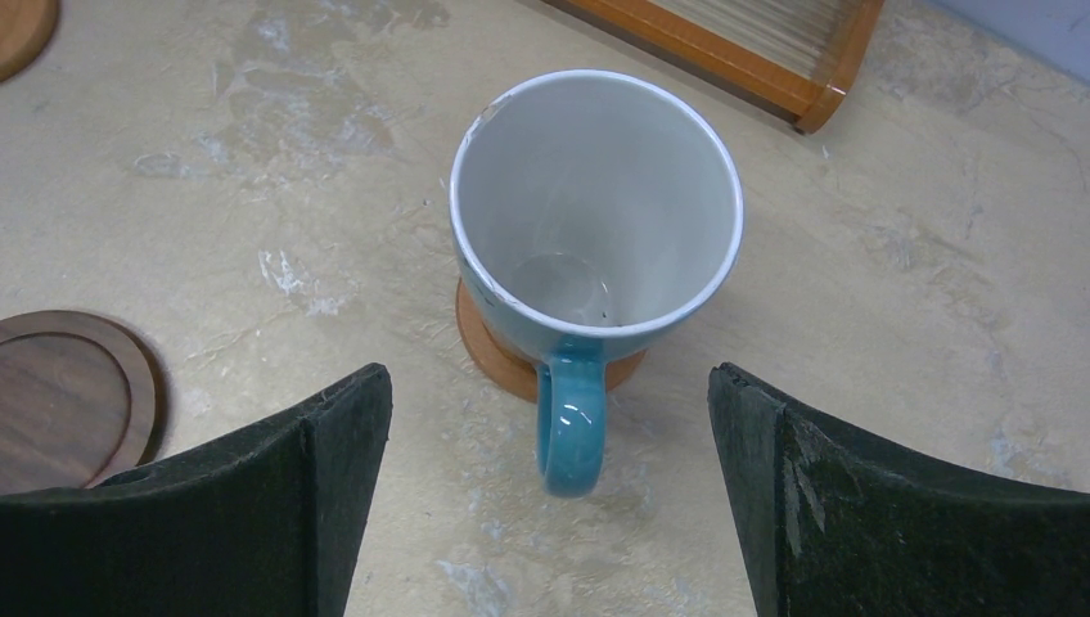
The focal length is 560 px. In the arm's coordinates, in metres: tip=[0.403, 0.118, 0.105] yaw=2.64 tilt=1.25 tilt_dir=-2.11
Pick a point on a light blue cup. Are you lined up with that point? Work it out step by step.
Light blue cup: at (595, 187)
Going straight down, the gripper lands at: (547, 380)
Gap right in the image ≈ 0.019 m
Gap up in the image ≈ 0.077 m
Image right, in the arm's axes = (cos(yaw), sin(yaw)) = (cos(2.64), sin(2.64)) = (-0.877, 0.481)
Image up, in the arm's axes = (-sin(yaw), cos(yaw)) = (-0.481, -0.877)
Move = gap right × image right + gap up × image up = 0.019 × (-0.877, 0.481) + 0.077 × (-0.481, -0.877) = (-0.054, -0.058) m
Target = tip + move = (0.403, 0.118) + (-0.054, -0.058) = (0.349, 0.060) m
Distance to move = √((-0.054)² + (-0.058)²) = 0.079 m
Lined up (within 0.02 m)? 0.079 ≥ 0.02, so no
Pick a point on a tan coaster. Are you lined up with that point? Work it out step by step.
Tan coaster: at (509, 369)
Going straight down, the gripper lands at: (547, 380)
Gap right in the image ≈ -0.009 m
Gap up in the image ≈ 0.024 m
Image right, in the arm's axes = (cos(yaw), sin(yaw)) = (cos(2.64), sin(2.64)) = (-0.877, 0.481)
Image up, in the arm's axes = (-sin(yaw), cos(yaw)) = (-0.481, -0.877)
Move = gap right × image right + gap up × image up = -0.009 × (-0.877, 0.481) + 0.024 × (-0.481, -0.877) = (-0.004, -0.025) m
Target = tip + move = (0.403, 0.118) + (-0.004, -0.025) = (0.399, 0.093) m
Distance to move = √((-0.004)² + (-0.025)²) = 0.025 m
Lined up (within 0.02 m)? 0.025 ≥ 0.02, so no
